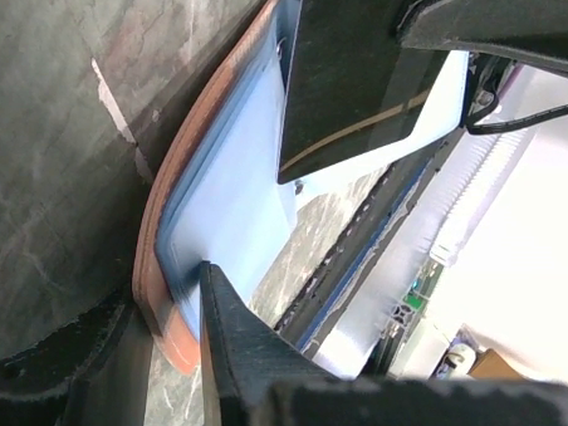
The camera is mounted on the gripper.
Looking through the camera, point <187, 419> is about 245 millimeters away.
The actual distance between point <187, 419> and point <68, 275> is close to 149 millimeters.
Between point <503, 353> and point <11, 87>, the one that lies farther from the camera is point <503, 353>.
Going straight from point <435, 353> to point <328, 120> covers 1008 millimeters.
The distance between the lens and point <491, 150> is 855 millimeters.
The distance from the camera to point <68, 275> is 119 millimeters.
Measured from the camera, the closer of point <328, 120> and point <435, 353> is point <328, 120>.
The distance separating point <11, 87> and point <503, 353> is roughly 2637 millimeters.
